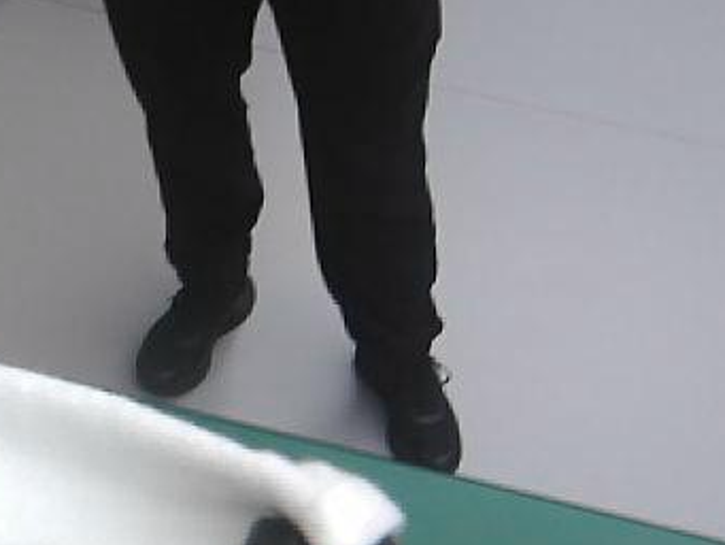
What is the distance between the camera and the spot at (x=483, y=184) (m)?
1.921
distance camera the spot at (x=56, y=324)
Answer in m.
1.556
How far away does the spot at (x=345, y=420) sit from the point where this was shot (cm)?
147.0
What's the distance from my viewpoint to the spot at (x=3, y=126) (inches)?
73.8
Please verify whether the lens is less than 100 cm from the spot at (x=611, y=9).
nope
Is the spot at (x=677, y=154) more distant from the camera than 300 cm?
nope
